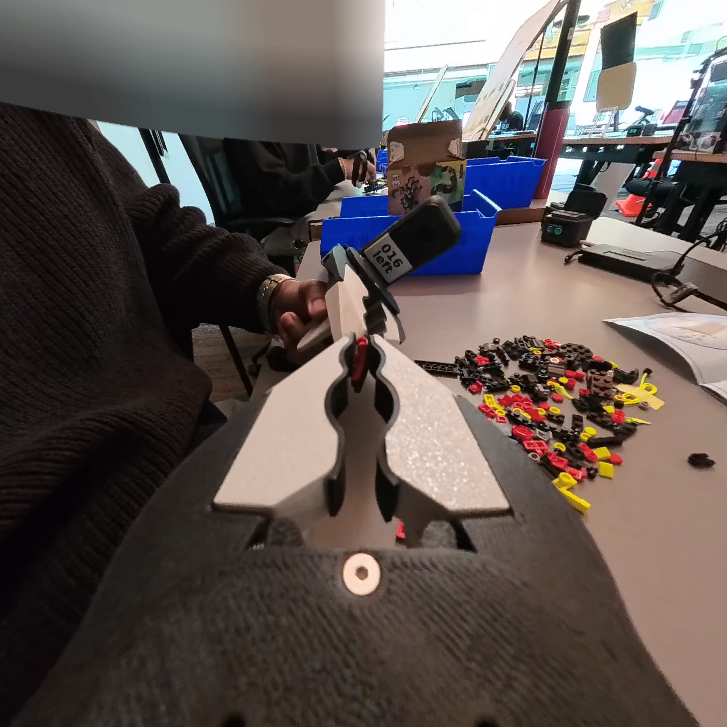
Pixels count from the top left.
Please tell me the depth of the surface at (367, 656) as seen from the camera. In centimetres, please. Approximately 4.2cm
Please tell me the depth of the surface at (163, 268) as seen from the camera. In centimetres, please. Approximately 35.2cm
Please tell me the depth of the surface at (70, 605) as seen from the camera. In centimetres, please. Approximately 15.7cm
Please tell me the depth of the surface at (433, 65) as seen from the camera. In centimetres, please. Approximately 465.5cm
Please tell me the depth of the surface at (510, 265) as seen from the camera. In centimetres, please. Approximately 55.9cm
